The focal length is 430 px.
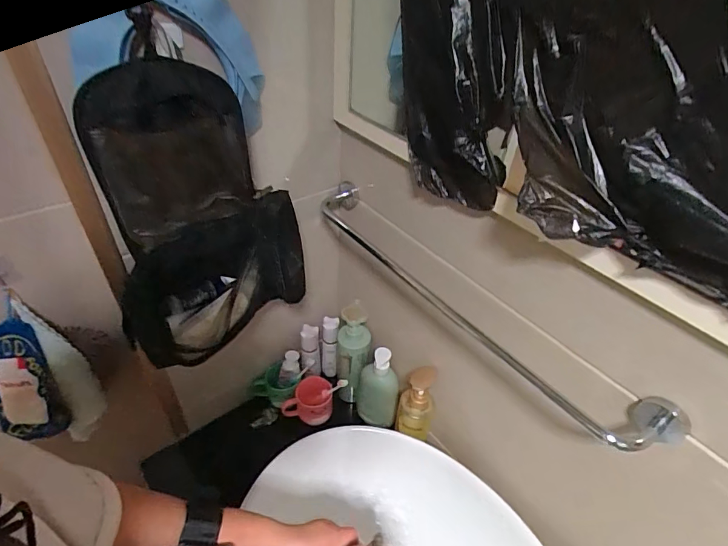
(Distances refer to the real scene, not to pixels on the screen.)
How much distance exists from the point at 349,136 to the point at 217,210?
0.780ft

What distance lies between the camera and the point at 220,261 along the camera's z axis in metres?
0.638

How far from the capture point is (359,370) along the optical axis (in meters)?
0.877

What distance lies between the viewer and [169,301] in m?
0.617

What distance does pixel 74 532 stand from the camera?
0.353 m

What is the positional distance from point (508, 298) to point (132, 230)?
0.492m

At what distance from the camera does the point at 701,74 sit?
308mm

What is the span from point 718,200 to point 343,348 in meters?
0.632

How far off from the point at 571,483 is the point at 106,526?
67.3 cm

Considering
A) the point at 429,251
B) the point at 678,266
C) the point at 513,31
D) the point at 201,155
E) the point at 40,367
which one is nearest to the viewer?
the point at 678,266

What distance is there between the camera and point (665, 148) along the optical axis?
33.9cm

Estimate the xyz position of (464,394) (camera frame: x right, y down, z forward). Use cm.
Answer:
(17.6, 21.2, 75.7)

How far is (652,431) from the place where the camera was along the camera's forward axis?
44.3 cm

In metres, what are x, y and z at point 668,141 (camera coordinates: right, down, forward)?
(0.236, -0.102, 0.336)

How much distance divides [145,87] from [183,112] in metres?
0.047

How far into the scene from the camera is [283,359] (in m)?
0.912

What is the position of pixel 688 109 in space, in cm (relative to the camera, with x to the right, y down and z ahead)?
(23.9, -12.0, 31.9)

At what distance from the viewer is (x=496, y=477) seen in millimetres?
791

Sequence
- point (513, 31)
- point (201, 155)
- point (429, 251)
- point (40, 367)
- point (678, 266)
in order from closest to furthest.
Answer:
point (678, 266) < point (513, 31) < point (201, 155) < point (429, 251) < point (40, 367)

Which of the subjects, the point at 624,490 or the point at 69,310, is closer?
the point at 624,490

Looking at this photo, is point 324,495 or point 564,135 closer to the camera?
point 564,135

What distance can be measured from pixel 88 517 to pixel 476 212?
49.4 centimetres
